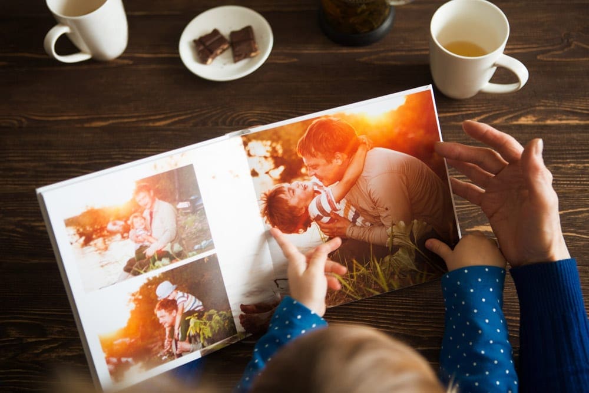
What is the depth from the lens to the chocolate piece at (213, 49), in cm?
73.6
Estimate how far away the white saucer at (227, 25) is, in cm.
74.6
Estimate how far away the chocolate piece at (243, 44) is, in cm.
73.4
